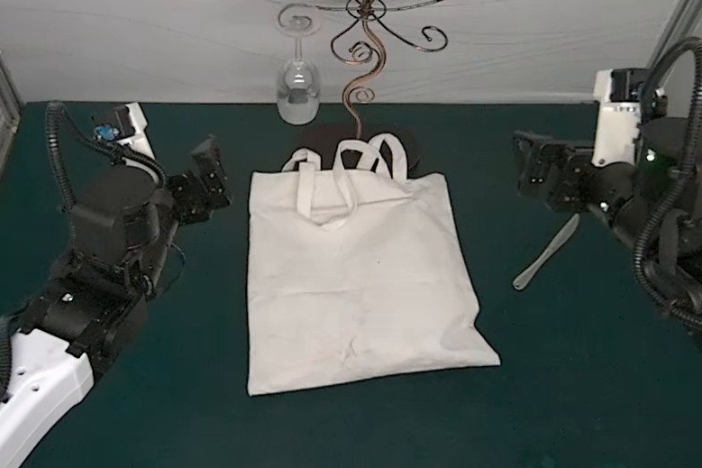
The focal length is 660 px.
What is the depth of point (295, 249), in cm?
101.0
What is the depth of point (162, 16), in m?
1.092
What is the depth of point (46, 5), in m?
1.083
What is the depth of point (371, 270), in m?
0.954
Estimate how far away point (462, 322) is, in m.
0.916
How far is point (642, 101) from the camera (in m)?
0.575
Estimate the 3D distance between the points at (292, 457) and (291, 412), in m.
0.055
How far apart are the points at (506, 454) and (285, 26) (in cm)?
62.7
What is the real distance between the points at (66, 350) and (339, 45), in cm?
50.9
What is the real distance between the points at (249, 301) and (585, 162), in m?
0.518
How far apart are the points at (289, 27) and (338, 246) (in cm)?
34.1
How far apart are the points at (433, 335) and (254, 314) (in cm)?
25.0
